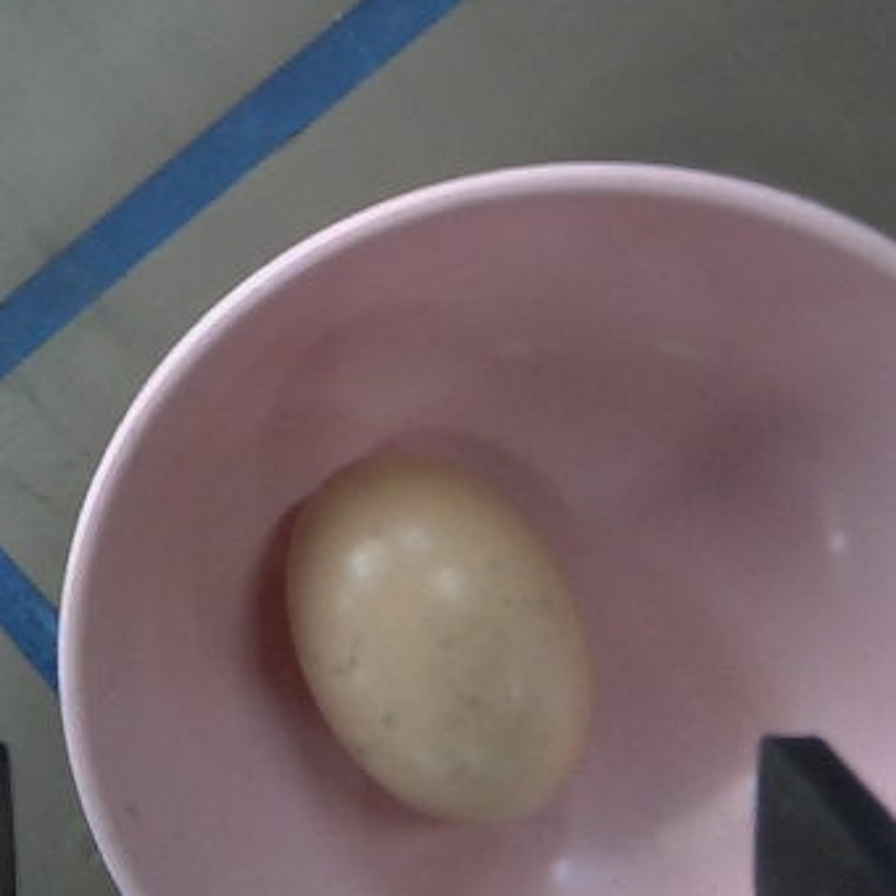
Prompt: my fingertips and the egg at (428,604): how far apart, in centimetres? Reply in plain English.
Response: From the end effector fingertips to the egg at (428,604) it is 2.5 cm.

